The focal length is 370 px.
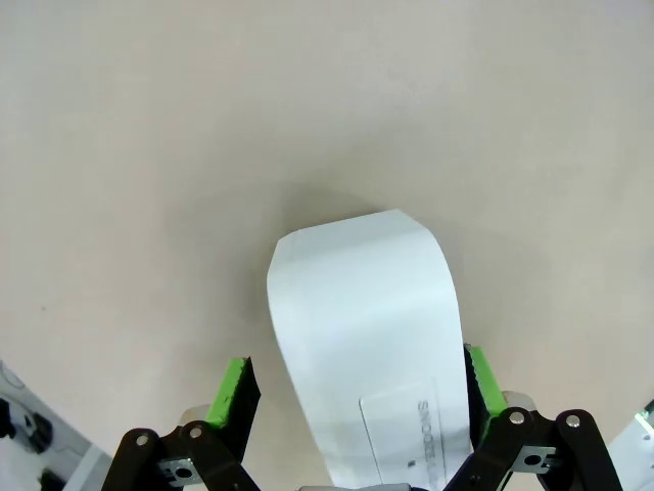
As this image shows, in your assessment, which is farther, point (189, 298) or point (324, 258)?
point (189, 298)

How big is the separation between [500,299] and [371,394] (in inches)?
4.10

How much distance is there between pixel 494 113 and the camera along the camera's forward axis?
0.14m

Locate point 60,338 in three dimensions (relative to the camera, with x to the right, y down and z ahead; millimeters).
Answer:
(-151, 49, 168)

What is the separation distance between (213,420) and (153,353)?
84 millimetres

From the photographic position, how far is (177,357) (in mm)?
171

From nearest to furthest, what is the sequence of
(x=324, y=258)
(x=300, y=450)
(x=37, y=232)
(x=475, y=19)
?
(x=324, y=258) < (x=475, y=19) < (x=37, y=232) < (x=300, y=450)

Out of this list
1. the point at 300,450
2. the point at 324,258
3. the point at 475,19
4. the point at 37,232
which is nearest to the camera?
the point at 324,258

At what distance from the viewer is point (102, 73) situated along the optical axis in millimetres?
133

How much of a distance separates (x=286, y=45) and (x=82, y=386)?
21.4 centimetres

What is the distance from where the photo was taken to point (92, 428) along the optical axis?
7.36 inches

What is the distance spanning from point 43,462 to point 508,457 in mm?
2362

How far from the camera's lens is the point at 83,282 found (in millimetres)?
159

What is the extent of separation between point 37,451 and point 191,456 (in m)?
2.23

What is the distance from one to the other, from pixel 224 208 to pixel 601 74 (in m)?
0.20

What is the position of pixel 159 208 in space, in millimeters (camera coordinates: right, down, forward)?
(-73, -19, 151)

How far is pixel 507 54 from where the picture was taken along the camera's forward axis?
0.14 meters

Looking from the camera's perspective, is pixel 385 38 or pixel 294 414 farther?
pixel 294 414

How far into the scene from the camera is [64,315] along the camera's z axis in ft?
0.54

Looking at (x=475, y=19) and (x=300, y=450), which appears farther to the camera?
(x=300, y=450)

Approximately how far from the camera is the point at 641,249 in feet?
0.53

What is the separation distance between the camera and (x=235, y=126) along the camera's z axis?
0.468 ft

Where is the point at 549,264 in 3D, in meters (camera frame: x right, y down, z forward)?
(0.110, 0.007, 0.162)
